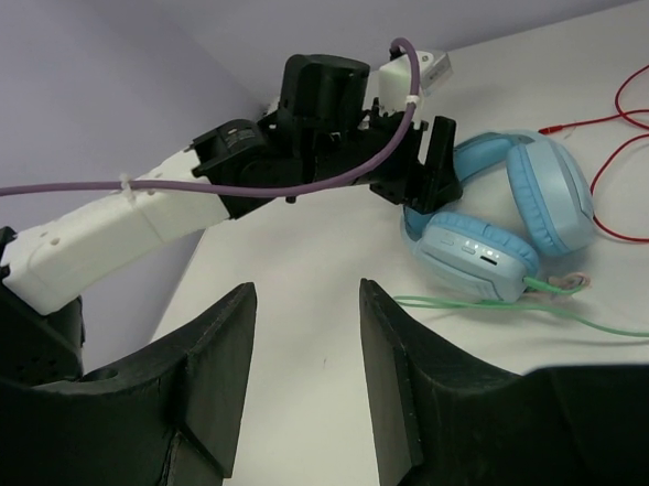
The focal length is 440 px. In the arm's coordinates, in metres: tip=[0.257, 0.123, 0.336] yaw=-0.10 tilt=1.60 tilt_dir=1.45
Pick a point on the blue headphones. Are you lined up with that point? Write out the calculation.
Blue headphones: at (483, 261)
Where the gripper would land if lowered vertically: (561, 471)
Offset right in the image: about 0.011 m (measured parallel to the ground, though from here the point appears left of the landing spot)
Offset up in the image: about 0.144 m
Image right, in the arm's axes = (cos(yaw), sin(yaw)) = (cos(-0.10), sin(-0.10)) = (0.995, -0.100)
Image up, in the arm's axes = (-sin(yaw), cos(yaw)) = (0.100, 0.995)
Move = offset right * image right + offset up * image up = 0.011 * (0.995, -0.100) + 0.144 * (0.100, 0.995) = (0.025, 0.142) m
Goal = tip + move = (0.257, 0.123) + (0.025, 0.142) = (0.282, 0.265) m
Distance to move = sqrt(0.025^2 + 0.142^2) = 0.144 m
Lined up (within 0.02 m)? 0.144 >= 0.02, so no
